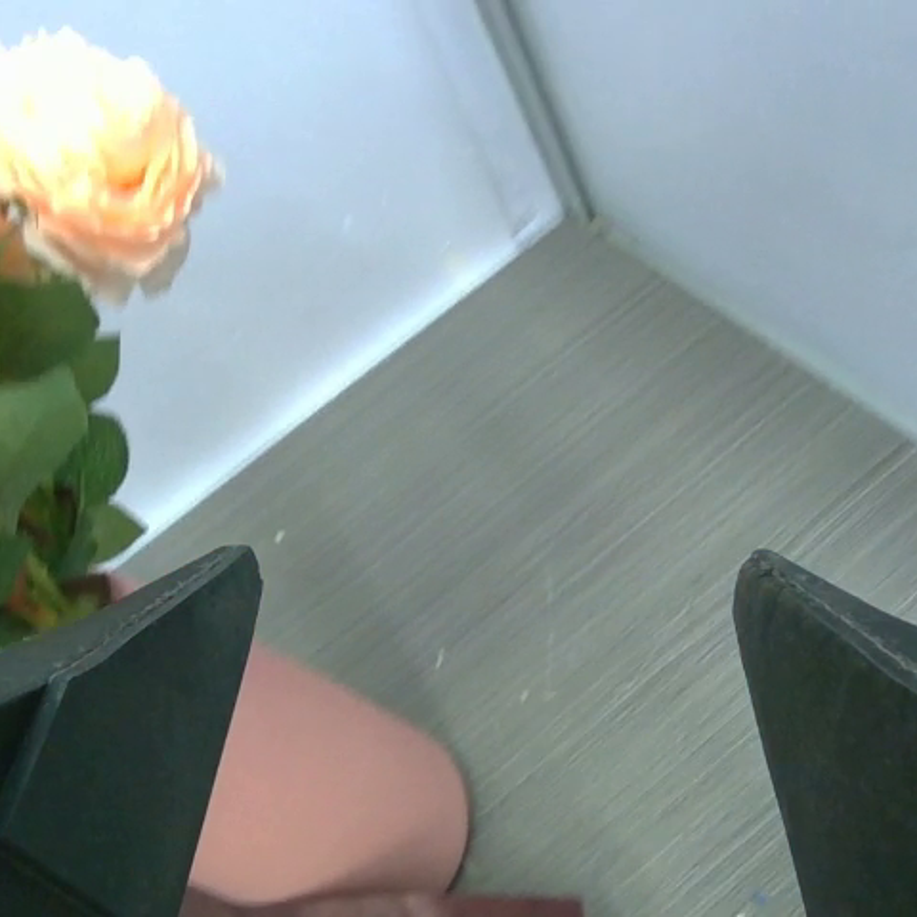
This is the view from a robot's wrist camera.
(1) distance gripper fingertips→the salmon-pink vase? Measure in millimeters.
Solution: 282
